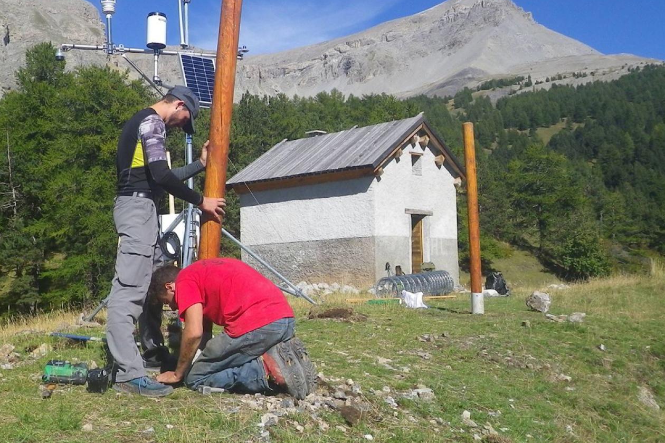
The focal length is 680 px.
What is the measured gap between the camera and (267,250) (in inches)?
963

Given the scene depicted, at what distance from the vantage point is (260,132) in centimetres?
5683

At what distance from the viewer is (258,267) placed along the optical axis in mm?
23880

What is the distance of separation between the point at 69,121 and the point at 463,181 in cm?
2214

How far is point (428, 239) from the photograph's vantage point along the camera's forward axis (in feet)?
81.2

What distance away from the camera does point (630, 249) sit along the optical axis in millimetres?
74086

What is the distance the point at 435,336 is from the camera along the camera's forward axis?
329 inches

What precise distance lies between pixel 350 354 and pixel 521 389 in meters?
1.66

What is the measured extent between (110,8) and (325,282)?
11.2 meters

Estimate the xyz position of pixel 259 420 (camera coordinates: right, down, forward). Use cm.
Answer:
(-45, 122, 417)

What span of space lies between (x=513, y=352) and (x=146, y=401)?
16.1 ft

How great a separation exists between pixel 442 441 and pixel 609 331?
658cm

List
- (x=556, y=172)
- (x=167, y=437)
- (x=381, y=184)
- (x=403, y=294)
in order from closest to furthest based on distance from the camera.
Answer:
(x=167, y=437) → (x=403, y=294) → (x=381, y=184) → (x=556, y=172)

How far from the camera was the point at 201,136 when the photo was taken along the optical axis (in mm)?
49802

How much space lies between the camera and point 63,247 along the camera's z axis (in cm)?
3758

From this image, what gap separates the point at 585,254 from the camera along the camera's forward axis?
58.8 meters

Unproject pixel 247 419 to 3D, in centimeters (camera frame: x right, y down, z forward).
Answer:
(-52, 121, 415)

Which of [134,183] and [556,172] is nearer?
[134,183]

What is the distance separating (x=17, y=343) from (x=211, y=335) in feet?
10.2

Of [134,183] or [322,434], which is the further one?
[134,183]

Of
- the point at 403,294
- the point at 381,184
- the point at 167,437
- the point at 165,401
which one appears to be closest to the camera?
the point at 167,437

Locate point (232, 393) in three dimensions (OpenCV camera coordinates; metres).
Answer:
(-0.71, 1.23, 4.84)
